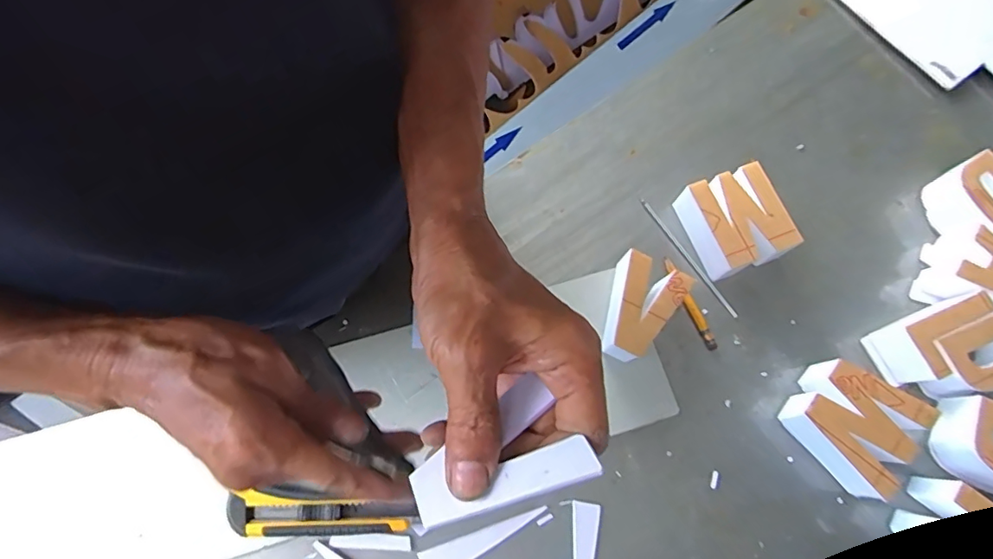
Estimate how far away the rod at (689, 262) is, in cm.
49.2
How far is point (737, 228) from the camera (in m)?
0.46
